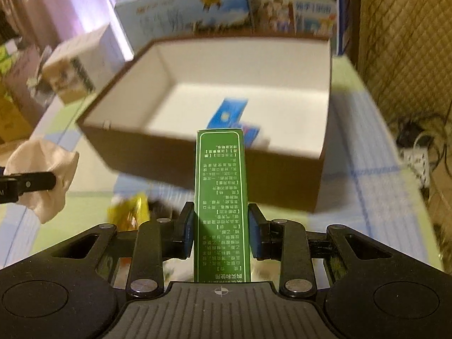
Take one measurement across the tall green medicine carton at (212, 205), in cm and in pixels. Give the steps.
Physical size ≈ 2.6 cm
Endpoints: (194, 205), (247, 205)
Size in pixels = 247 - 194 = 53 px
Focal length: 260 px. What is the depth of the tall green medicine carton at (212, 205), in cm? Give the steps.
Distance = focal length * physical size / size in pixels = 260 * 2.6 / 53 = 12.8 cm
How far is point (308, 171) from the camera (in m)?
0.245
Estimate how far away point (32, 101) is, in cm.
107.2
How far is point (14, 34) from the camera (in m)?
1.398
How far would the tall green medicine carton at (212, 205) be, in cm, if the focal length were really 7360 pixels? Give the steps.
Distance = focal length * physical size / size in pixels = 7360 * 2.6 / 53 = 361.1 cm
